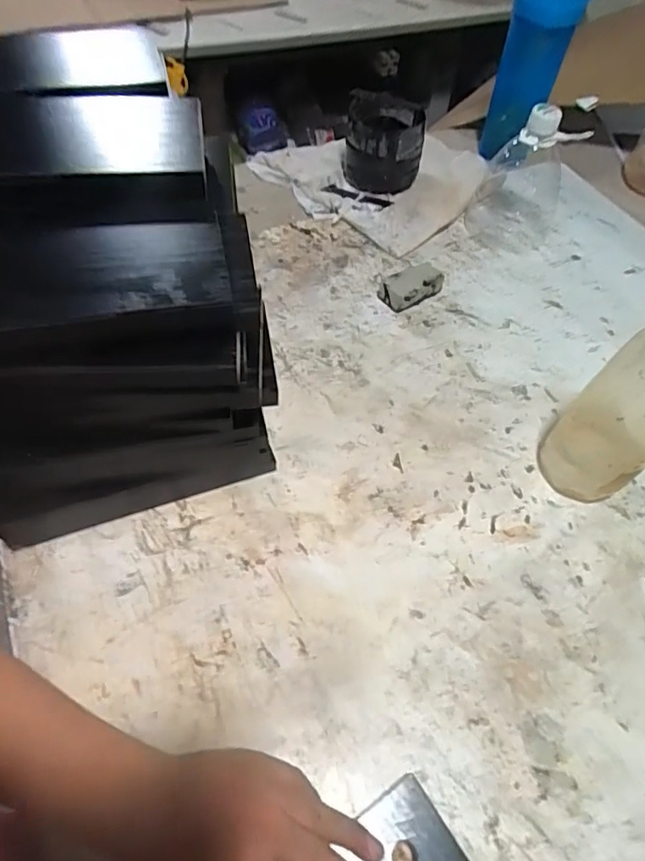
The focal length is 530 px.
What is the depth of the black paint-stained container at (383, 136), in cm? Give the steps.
Edge pixels: (383, 93), (383, 194)
Actual size ≈ 13.1 cm
Apparent size = 194 - 93 = 101 px
Distance from the camera = focal length × actual size / apparent size = 530 × 13.1 / 101 = 68.7 cm
